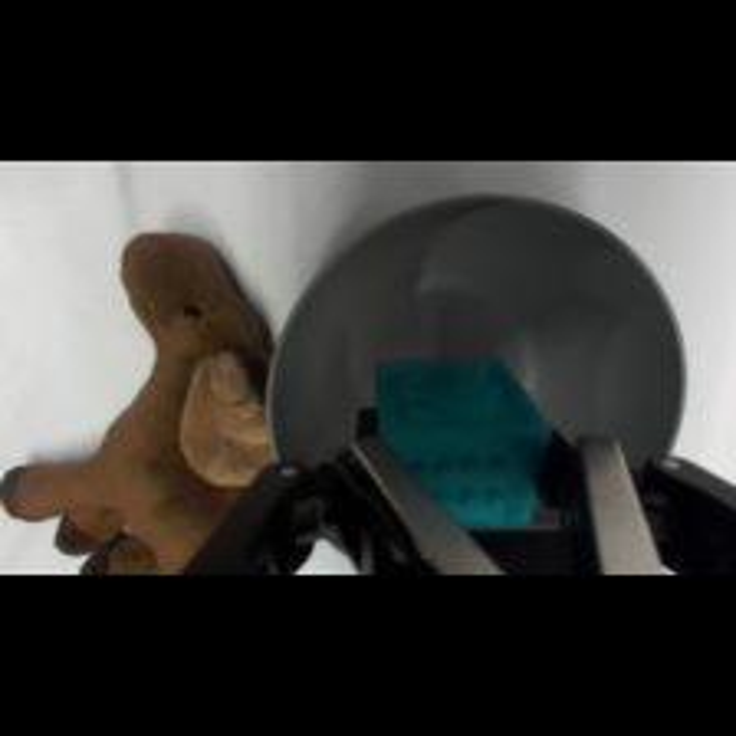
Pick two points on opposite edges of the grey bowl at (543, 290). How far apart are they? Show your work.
True span ≈ 15.4 cm
Edge pixels: (288, 329), (679, 332)
Apparent span = √((679 − 288)² + (332 − 329)²) = 391 px
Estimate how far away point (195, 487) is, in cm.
18.8
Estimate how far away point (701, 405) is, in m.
0.225
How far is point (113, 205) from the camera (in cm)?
19.8
